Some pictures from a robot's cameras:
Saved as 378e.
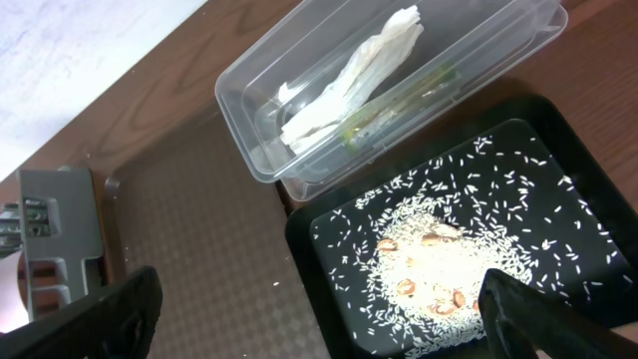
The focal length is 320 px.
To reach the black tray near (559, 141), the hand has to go right.
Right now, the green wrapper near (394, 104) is 10.2 in from the gripper tips.
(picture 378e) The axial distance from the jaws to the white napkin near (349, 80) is 11.7 in.
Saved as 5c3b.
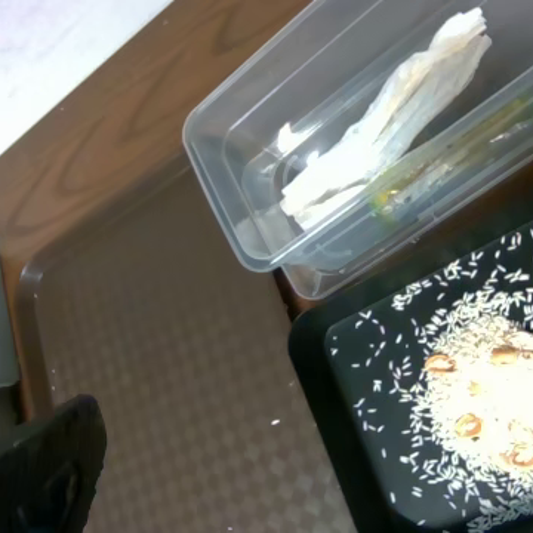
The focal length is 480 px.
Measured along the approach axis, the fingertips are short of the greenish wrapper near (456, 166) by 10.0 in.
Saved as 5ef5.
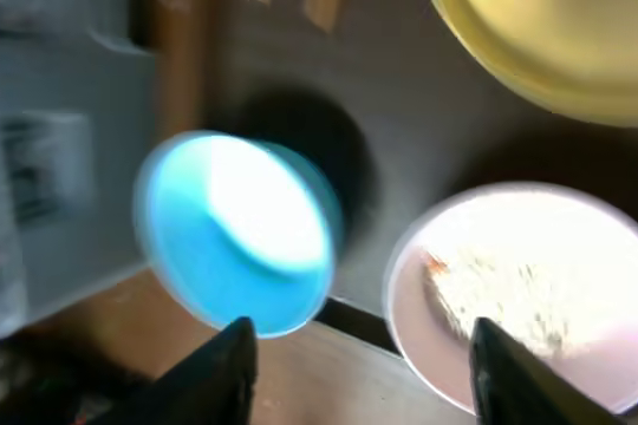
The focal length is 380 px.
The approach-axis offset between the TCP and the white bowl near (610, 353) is 2.4 in.
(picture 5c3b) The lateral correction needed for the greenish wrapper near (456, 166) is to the right.
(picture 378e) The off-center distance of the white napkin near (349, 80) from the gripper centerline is 1.4 in to the right.
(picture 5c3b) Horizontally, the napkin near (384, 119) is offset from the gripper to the right.
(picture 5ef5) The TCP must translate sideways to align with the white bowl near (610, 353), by 4.6 in to the right.
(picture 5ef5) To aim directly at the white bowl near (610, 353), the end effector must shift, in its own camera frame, down.
